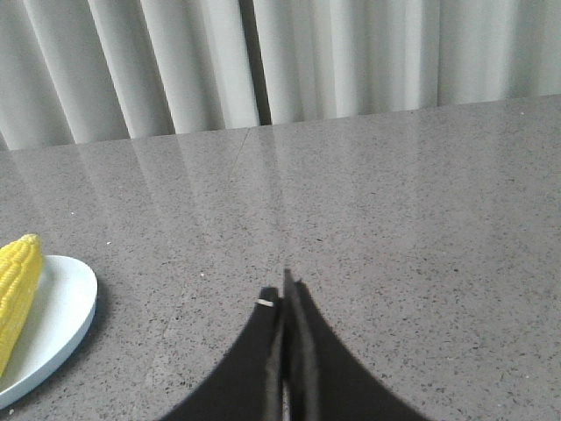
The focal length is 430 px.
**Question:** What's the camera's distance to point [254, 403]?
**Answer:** That's 6.5 centimeters.

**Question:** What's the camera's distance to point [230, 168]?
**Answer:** That's 61.2 centimeters.

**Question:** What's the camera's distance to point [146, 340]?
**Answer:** That's 34.1 centimeters.

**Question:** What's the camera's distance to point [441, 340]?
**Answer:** That's 30.3 centimeters.

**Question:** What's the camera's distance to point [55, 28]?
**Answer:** That's 71.1 centimeters.

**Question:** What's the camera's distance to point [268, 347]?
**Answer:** That's 8.2 centimeters.

